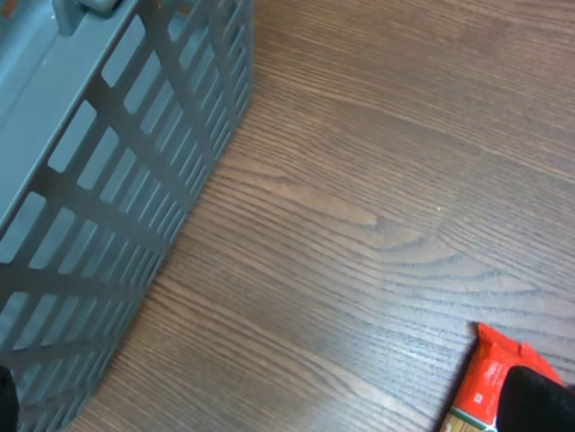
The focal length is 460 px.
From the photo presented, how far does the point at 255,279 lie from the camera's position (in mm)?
376

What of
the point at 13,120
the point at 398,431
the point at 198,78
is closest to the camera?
the point at 13,120

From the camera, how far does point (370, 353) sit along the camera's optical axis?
0.359m

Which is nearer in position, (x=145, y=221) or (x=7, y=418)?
(x=7, y=418)

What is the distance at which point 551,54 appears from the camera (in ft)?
1.360

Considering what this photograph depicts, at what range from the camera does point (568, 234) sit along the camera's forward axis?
1.236ft

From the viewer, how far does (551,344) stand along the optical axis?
0.357m

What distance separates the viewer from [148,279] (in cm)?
32.8

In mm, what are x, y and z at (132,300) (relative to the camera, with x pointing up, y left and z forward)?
(-59, 109, 312)

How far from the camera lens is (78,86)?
0.423 ft

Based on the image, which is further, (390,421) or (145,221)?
(390,421)

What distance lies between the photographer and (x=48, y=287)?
186mm

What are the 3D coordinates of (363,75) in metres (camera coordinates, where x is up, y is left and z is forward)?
(0.125, -0.066, 0.417)

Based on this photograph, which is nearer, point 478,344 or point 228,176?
point 478,344

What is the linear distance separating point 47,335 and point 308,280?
0.214 m

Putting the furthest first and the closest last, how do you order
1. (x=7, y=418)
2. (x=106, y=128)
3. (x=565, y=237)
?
1. (x=565, y=237)
2. (x=106, y=128)
3. (x=7, y=418)

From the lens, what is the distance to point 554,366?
0.353 m

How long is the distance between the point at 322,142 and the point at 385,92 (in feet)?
0.237

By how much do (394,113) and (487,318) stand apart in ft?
0.606

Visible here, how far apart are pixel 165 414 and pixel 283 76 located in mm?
307

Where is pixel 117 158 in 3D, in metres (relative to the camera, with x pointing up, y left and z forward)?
(0.025, 0.074, 0.194)

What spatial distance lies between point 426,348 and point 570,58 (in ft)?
0.911

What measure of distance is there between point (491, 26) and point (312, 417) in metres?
0.368
